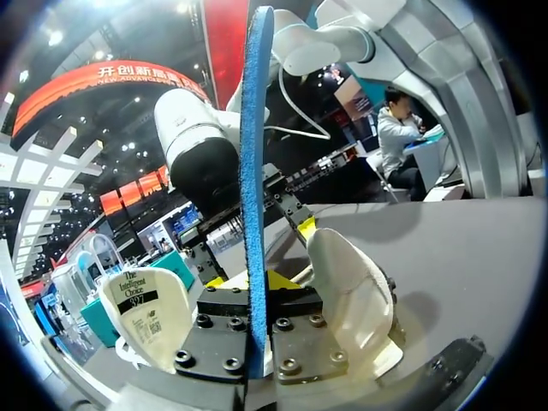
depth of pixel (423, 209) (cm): 24.1
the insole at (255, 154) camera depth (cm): 6.8
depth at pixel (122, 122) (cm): 338.1
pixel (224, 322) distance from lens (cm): 6.7
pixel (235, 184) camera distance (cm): 18.8
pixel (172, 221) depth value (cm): 520.2
